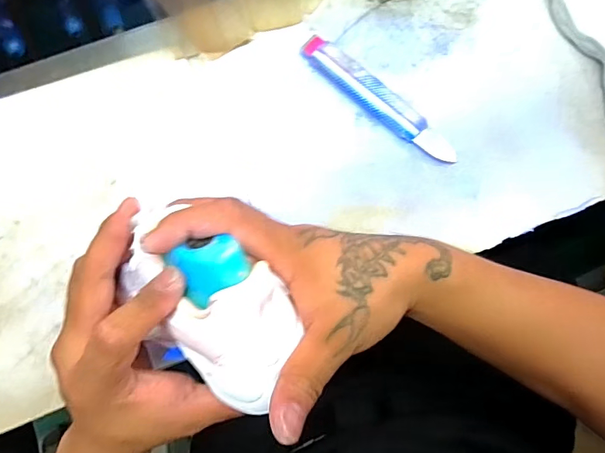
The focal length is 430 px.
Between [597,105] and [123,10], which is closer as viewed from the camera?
[597,105]

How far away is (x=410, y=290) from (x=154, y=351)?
205mm

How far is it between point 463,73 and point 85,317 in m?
0.352

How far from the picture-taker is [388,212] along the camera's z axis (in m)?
0.381

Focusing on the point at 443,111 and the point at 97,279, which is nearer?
the point at 97,279

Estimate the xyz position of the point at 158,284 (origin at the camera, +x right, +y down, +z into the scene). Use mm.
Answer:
(-76, 31, 245)

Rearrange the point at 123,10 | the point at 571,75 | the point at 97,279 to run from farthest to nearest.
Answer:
the point at 123,10 → the point at 571,75 → the point at 97,279

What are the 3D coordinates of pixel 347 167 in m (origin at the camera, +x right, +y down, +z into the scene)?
(0.043, -0.054, 0.391)

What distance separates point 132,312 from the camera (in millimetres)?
240

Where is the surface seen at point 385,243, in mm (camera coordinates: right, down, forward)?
(53, 11, 269)

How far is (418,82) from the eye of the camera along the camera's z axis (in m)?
0.384

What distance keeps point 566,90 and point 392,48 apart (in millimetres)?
164

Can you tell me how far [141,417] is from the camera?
270 mm

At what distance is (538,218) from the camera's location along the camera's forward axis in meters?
0.374

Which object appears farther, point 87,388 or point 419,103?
point 419,103

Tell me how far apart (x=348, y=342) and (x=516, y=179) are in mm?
248

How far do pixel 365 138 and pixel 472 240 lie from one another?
0.134 m

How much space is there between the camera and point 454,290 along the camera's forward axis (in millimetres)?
265

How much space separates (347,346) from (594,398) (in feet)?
0.553

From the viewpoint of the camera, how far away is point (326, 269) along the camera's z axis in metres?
0.249

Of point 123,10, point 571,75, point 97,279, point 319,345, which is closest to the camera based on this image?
point 319,345

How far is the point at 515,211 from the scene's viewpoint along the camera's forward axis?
0.377 meters

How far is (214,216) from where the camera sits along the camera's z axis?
0.240 m
